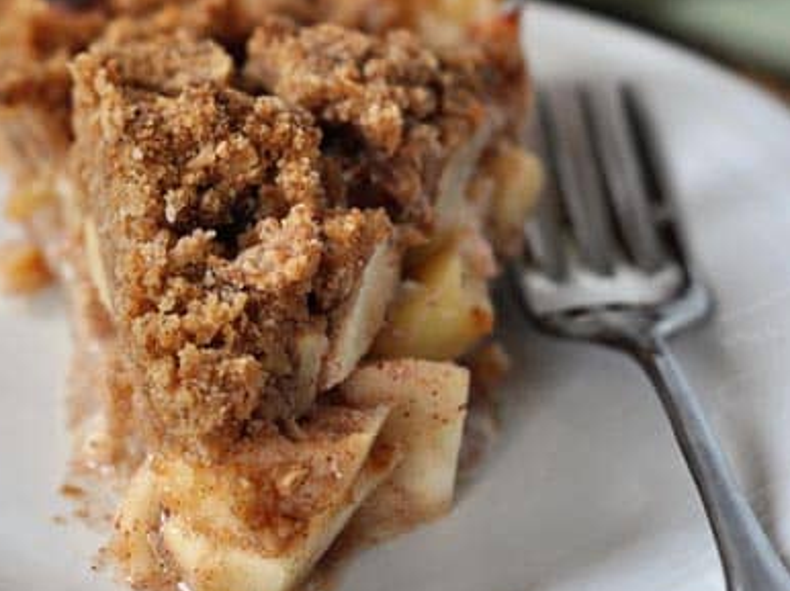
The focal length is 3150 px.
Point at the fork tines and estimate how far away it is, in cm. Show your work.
Position in the image: (602, 185)
Opposite edges: (584, 86), (617, 266)
Apparent size = sqrt((617 - 584)**2 + (266 - 86)**2) = 183 px
True size ~ 2.8 cm
Depth = focal length * true size / apparent size = 3150 * 2.8 / 183 = 48.2 cm
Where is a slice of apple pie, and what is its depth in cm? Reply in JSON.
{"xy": [262, 240], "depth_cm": 42.8}
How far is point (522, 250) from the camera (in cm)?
47.6
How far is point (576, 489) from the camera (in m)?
0.435
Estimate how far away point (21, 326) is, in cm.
47.3
